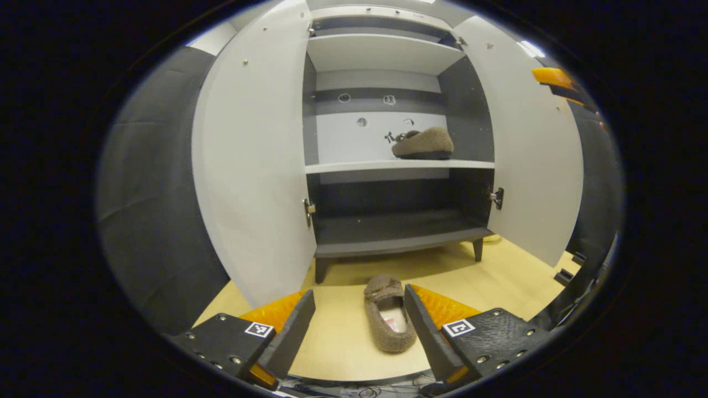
[INFO] farther item, the white shoe cabinet at 398,164 vs the spot at 243,93: white shoe cabinet at 398,164
[INFO] farther item, the spot at 250,148 vs the spot at 308,245: spot at 308,245
[INFO] farther item, the spot at 214,148 vs the spot at 360,222: spot at 360,222
[INFO] farther item, the spot at 323,246 vs the spot at 359,87: spot at 359,87
[INFO] line length the spot at 359,87 to the white shoe cabinet at 398,164 (millimeters): 459
